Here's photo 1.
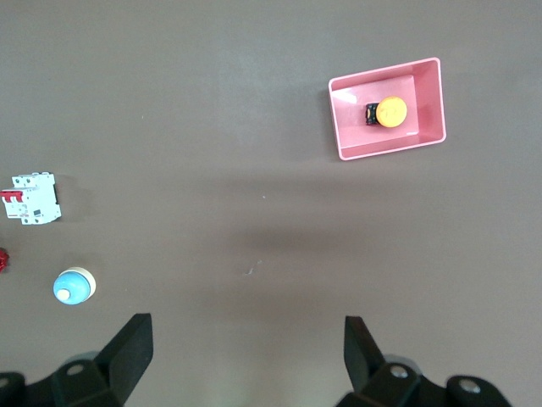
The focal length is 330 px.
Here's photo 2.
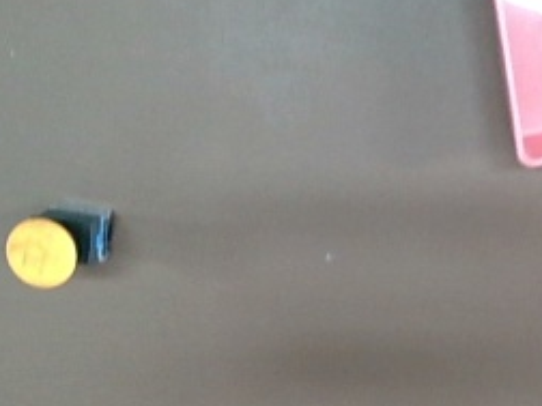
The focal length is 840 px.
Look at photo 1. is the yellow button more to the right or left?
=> Right
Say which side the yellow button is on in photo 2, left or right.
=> Left
